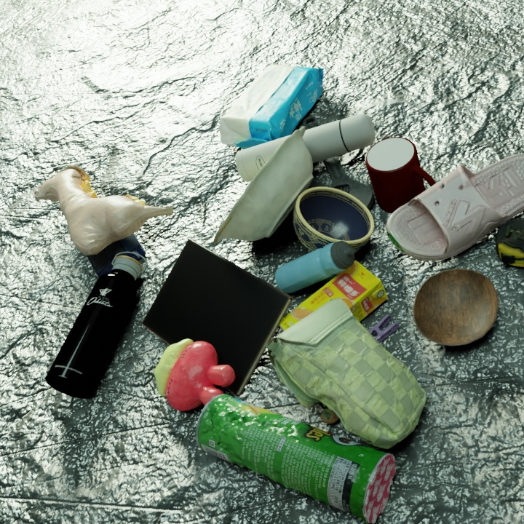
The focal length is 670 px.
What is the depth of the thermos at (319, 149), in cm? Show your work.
Edge pixels: (237, 168), (373, 127)
True size across the line of sight ~ 22.4 cm
Apparent size = sqrt((373 - 237)**2 + (168 - 127)**2) = 142 px
Depth = focal length * true size / apparent size = 670 * 22.4 / 142 = 105.7 cm
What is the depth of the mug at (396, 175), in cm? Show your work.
Edge pixels: (378, 141), (411, 199)
True size across the line of sight ~ 9.5 cm
Apparent size = sqrt((411 - 378)**2 + (199 - 141)**2) = 67 px
Depth = focal length * true size / apparent size = 670 * 9.5 / 67 = 95.0 cm
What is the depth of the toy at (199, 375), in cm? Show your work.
Edge pixels: (161, 395), (215, 348)
True size across the line of sight ~ 9.1 cm
Apparent size = sqrt((215 - 161)**2 + (395 - 348)**2) = 72 px
Depth = focal length * true size / apparent size = 670 * 9.1 / 72 = 84.7 cm
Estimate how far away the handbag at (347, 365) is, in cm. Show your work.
Edge pixels: (293, 324), (403, 438)
True size across the line of sight ~ 17.9 cm
Apparent size = sqrt((403 - 293)**2 + (438 - 324)**2) = 158 px
Depth = focal length * true size / apparent size = 670 * 17.9 / 158 = 75.9 cm
